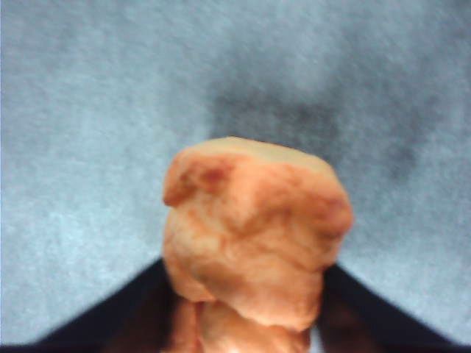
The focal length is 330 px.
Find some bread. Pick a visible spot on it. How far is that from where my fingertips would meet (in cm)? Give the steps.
Where the fingertips would meet: pixel (244, 255), depth ≈ 12.3 cm
Bread: pixel (250, 243), depth ≈ 7.9 cm
Ahead = object depth - fingertip depth = 7.9 - 12.3 = -4.4 cm
Right of the fingertips ≈ 0.1 cm
Down from the fingertips ≈ -1.3 cm
Straight-line distance = √(ahead² + right² + down²) = √((-4.4)² + 0.1² + (-1.3)²) = 4.6 cm
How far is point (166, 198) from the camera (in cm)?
9.1
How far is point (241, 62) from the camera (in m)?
0.11
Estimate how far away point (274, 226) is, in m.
0.08
